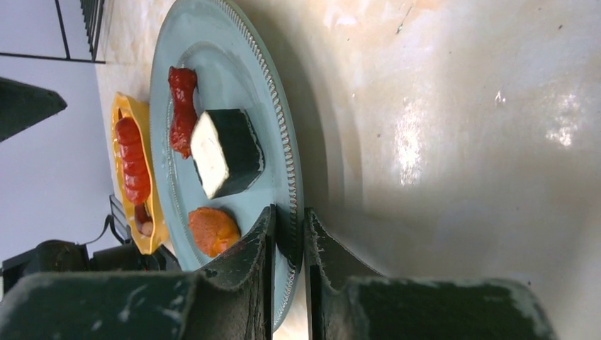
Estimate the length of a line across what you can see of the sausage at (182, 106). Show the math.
True size ≈ 6.1 cm
Endpoints: (182, 68), (183, 158)
Apparent size = √((183 - 182)² + (158 - 68)²) = 90 px
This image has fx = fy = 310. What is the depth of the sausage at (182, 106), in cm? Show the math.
Depth = focal length · true size / apparent size = 310 · 6.1 / 90 = 21.0 cm
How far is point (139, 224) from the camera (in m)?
0.365
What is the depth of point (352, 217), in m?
0.133
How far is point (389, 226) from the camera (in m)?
0.119
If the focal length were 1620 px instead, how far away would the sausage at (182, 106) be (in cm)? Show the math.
Depth = focal length · true size / apparent size = 1620 · 6.1 / 90 = 109.8 cm
